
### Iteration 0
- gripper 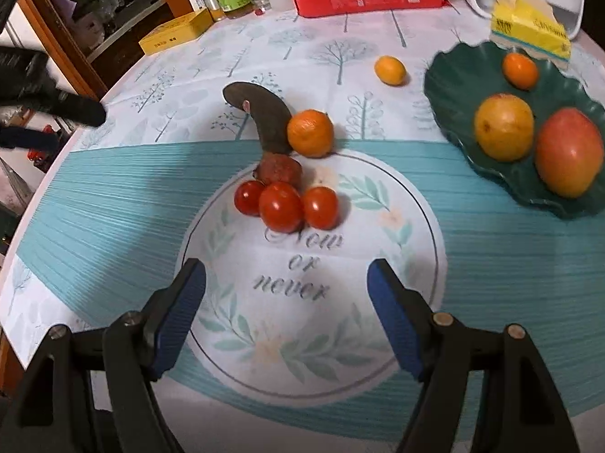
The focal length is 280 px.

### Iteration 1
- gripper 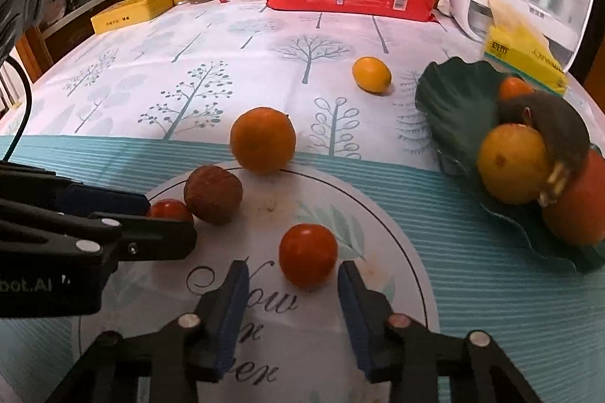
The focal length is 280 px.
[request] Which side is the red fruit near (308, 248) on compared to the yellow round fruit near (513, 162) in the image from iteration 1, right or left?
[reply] Left
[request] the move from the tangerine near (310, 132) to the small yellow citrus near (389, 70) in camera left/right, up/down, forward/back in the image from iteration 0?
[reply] Right: 8.9 cm / up: 7.9 cm / forward: 4.2 cm
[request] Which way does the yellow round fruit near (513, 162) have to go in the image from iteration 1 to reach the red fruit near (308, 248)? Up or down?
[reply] Down
